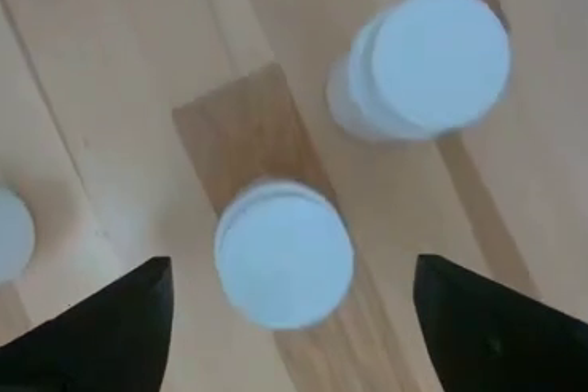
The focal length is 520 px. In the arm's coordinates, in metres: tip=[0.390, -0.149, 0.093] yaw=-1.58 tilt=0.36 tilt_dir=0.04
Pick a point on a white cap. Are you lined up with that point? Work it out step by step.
White cap: pixel (282, 246)
Spot straight below the gripper: (293, 264)
Offset right in the picture: about -0.003 m
Offset up in the picture: about 0.005 m
Picture right, in the arm's axes = (cos(yaw), sin(yaw)) = (cos(-1.58), sin(-1.58)) = (-0.009, -1.000)
Picture up, in the arm's axes = (-sin(yaw), cos(yaw)) = (1.000, -0.009)
Move = offset right * picture right + offset up * picture up = -0.003 * (-0.009, -1.000) + 0.005 * (1.000, -0.009) = (0.005, 0.003) m
Target = tip + move = (0.390, -0.149) + (0.005, 0.003) = (0.395, -0.146) m
Distance to move = sqrt(0.005^2 + 0.003^2) = 0.006 m
Lined up (within 0.02 m)? 0.006 < 0.02, so yes
